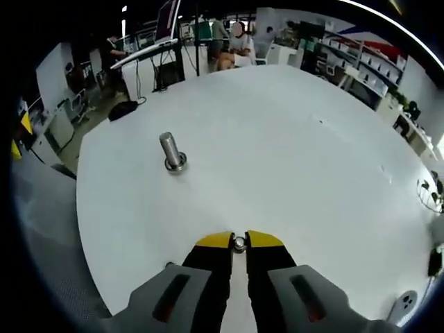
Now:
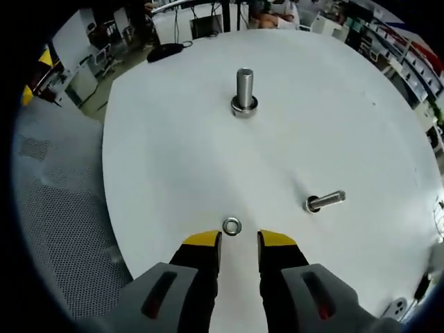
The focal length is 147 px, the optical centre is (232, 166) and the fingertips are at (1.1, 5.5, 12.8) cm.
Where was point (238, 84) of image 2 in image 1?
[164, 147]
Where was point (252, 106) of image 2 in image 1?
[182, 162]
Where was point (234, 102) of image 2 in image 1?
[167, 161]
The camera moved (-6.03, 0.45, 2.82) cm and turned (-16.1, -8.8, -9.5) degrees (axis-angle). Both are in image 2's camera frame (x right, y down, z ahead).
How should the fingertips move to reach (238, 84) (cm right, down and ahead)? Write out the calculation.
Match in image 1: (164, 147)
Lens distortion: too large to triangulate
Estimated depth ≈ 14.7 cm
Right of the camera ≈ 0.7 cm
Down from the camera ≈ -9.2 cm
From the fingertips = (right, down, depth) − fingertips = (0.7, -9.2, 14.7) − (1.1, 5.5, 12.8) = (-0.4, -14.7, 1.9) cm
Would the fingertips close on that exact spot? no
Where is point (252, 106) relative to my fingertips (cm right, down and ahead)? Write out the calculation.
Match in image 1: (182, 162)
Lens distortion: too large to triangulate
Estimated depth ≈ 17.6 cm
Right of the camera ≈ 2.6 cm
Down from the camera ≈ -7.7 cm
From the fingertips = (right, down, depth) − fingertips = (2.6, -7.7, 17.6) − (1.1, 5.5, 12.8) = (1.5, -13.2, 4.8) cm
Would the fingertips close on that exact spot? no
